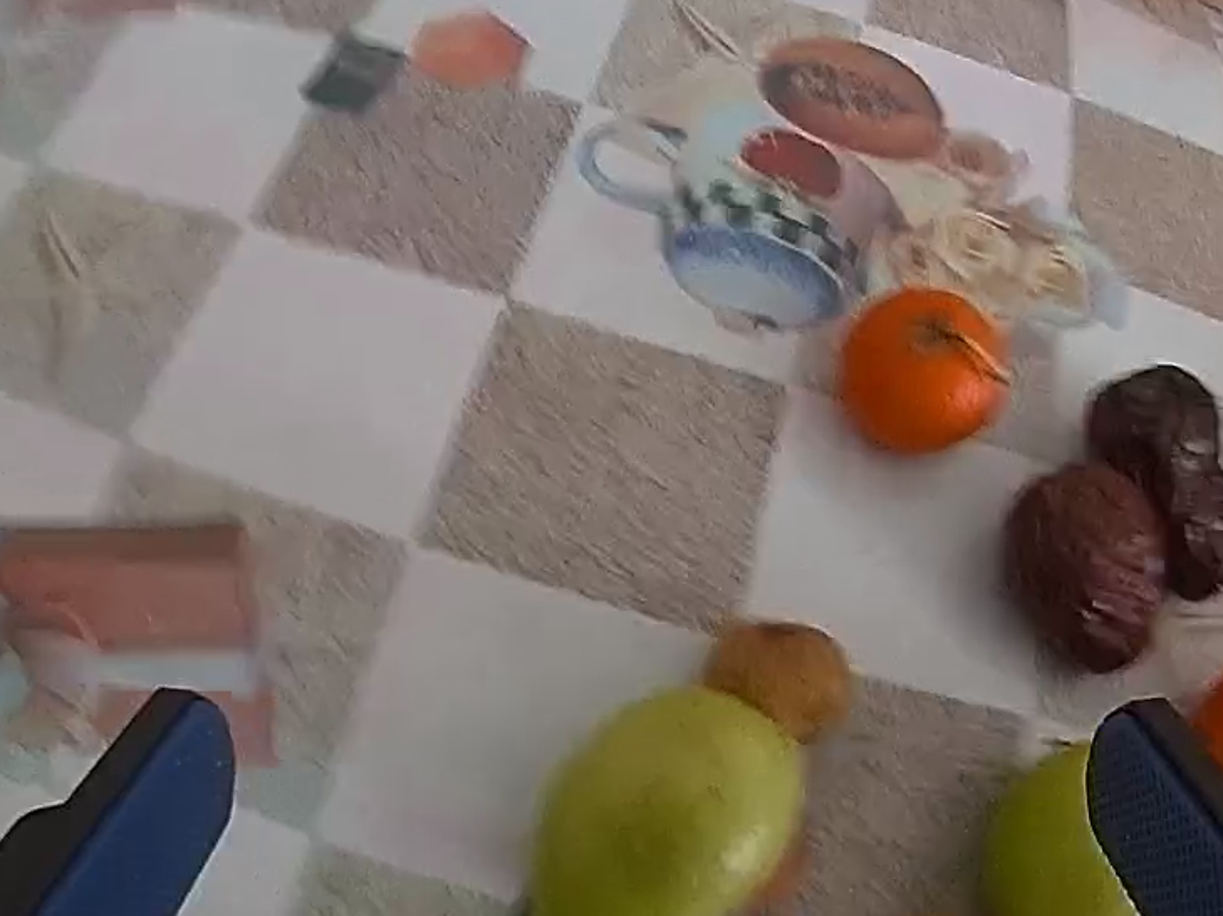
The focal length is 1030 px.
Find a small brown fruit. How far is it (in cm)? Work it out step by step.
Position in the image: (782, 676)
Opposite edges: (722, 631), (848, 710)
Size in pixels = √((848 − 722)² + (710 − 631)²) = 149 px
Actual size ≈ 2.8 cm
Distance = focal length × actual size ÷ size in pixels = 1030 × 2.8 ÷ 149 = 19.4 cm
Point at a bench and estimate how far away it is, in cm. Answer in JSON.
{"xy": [368, 291], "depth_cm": 22.7}
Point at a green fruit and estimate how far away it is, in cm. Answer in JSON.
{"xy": [665, 822], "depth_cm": 14.9}
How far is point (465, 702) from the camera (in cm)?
18.9
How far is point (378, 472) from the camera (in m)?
0.208
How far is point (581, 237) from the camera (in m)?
0.242
